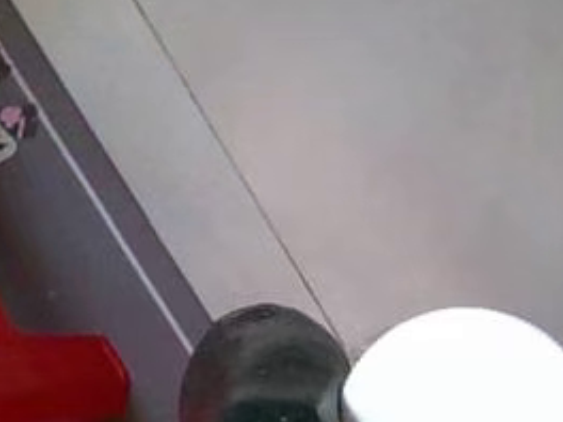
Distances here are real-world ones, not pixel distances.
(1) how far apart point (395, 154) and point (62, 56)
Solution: My estimate is 28.4 centimeters.
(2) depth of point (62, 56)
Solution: That's 74.6 centimeters.
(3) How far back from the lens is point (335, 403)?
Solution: Roughly 8.2 centimeters from the viewpoint.
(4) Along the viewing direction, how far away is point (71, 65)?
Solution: That's 74.4 centimeters.
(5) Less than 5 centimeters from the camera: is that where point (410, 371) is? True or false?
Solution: false
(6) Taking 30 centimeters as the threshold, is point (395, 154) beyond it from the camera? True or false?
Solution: true
